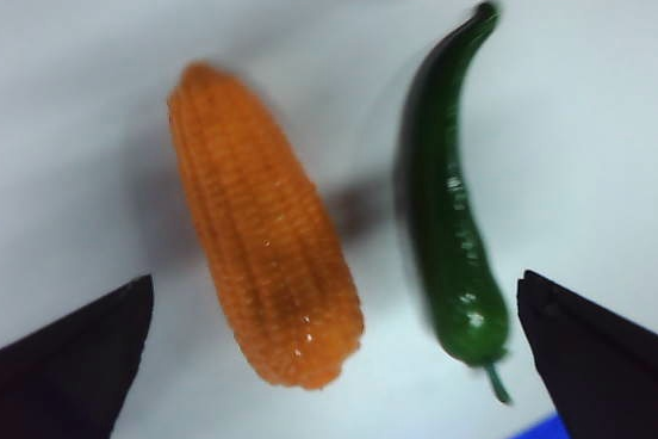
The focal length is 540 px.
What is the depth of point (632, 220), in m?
0.256
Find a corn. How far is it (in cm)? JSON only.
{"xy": [266, 229], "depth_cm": 18.8}
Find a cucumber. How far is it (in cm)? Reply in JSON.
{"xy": [449, 204], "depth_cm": 22.2}
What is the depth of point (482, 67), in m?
0.252
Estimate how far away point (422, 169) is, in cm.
22.9
